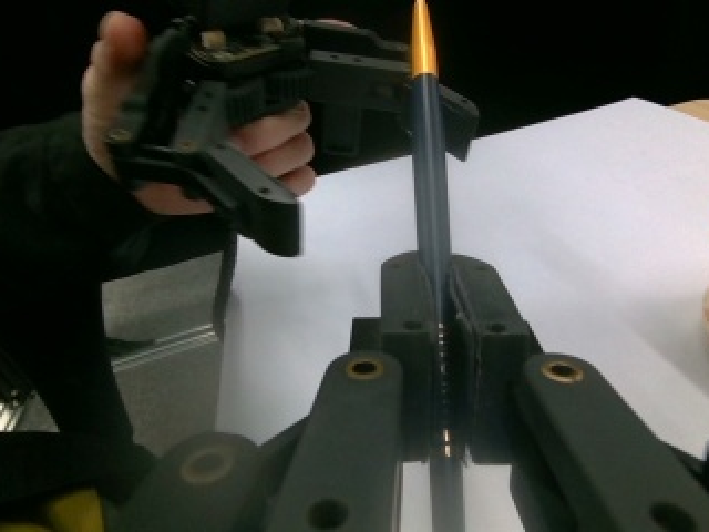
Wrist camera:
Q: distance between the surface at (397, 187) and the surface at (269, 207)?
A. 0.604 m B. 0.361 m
B
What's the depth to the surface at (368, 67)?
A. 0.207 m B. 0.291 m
A
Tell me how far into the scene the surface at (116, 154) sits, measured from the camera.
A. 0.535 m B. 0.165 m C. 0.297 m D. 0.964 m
B
